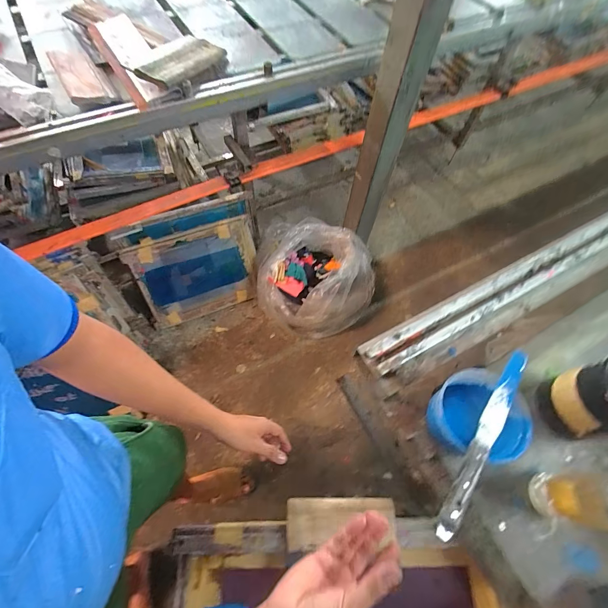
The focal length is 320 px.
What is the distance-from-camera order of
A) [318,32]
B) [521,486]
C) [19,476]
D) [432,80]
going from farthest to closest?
[432,80] → [318,32] → [521,486] → [19,476]

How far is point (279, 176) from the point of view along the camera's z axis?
5.723 feet

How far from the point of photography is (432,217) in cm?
165.0

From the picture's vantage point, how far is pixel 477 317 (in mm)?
587

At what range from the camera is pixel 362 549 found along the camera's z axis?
39.1 centimetres

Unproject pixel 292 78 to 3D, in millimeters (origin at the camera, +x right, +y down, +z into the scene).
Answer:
(-31, -625, 886)

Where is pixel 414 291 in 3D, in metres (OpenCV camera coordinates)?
(0.536, -0.062, 1.550)

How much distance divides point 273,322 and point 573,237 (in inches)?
42.36

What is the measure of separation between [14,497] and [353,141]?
4.187 feet

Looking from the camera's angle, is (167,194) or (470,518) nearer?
(470,518)

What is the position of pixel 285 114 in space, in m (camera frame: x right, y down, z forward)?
(-0.082, -0.856, 1.443)

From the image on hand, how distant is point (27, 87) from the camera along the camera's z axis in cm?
71.3

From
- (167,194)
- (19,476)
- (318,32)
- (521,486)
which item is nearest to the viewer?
(19,476)

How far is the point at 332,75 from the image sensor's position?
930 millimetres

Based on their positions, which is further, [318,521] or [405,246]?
[405,246]

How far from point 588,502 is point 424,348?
0.271 metres

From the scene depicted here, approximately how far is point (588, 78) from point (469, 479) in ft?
6.914

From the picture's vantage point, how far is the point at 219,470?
118.5 cm

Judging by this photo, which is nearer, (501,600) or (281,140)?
(501,600)

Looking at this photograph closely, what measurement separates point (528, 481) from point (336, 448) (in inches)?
33.08

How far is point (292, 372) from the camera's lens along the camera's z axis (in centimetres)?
138.7

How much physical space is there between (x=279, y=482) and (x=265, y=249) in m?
0.945

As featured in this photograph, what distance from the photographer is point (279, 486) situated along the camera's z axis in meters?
1.182
